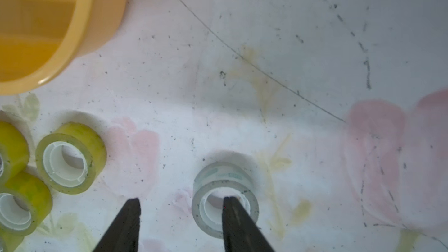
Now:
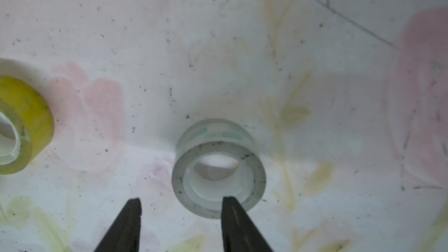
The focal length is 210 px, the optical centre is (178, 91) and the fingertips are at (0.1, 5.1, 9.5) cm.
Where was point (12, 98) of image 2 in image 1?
[86, 140]
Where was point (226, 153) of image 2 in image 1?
[231, 188]
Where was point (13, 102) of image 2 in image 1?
[86, 143]
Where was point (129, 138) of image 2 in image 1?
[160, 172]
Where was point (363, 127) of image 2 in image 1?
[330, 175]
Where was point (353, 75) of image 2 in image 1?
[319, 138]
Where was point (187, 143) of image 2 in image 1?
[203, 179]
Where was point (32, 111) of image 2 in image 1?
[96, 149]
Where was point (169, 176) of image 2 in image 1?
[188, 203]
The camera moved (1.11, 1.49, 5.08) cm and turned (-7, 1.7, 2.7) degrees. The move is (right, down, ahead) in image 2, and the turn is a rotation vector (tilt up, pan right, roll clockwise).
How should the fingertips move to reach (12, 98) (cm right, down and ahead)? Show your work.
Match in image 1: (86, 140)
Lens distortion: small
With the camera's turn undone = (86, 140) rotated by (7, -1.7, -2.7) degrees = (82, 118)
Parallax in x = 82 - 12 = 70 px
Pixels from centre = 82 - 178 = -96 px
Depth = (focal length · move right - pixels from centre · move ahead) / parallax = (210 · 1.11 - (-96) · 5.08) / 70 = (233.1 - (-487.68)) / 70 = 720.78 / 70 = 10.3 cm
Right of the camera = (x - centre x) · depth / focal length = (12 - 178) · 10.3 / 210 = -8.1 cm
Down from the camera = (y - centre y) · depth / focal length = (98 - 91) · 10.3 / 210 = 0.3 cm
From the fingertips = (right, down, depth) - fingertips = (-8.1, 0.3, 10.3) - (0.1, 5.1, 9.5) = (-8.2, -4.8, 0.8) cm
Would closing now pinch that exact spot? no
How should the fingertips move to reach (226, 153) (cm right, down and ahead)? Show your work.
Match in image 1: (231, 188)
Lens distortion: small
With the camera's turn undone = (231, 188) rotated by (7, -1.7, -2.7) degrees = (226, 156)
Parallax in y = 156 - 153 = 3 px, too small to triangulate
Estimated depth ≈ 10.0 cm
Right of the camera ≈ 2.3 cm
Down from the camera ≈ 2.8 cm
From the fingertips = (right, down, depth) - fingertips = (2.3, 2.8, 10.0) - (0.1, 5.1, 9.5) = (2.2, -2.3, 0.5) cm
Would closing now pinch that exact spot? no
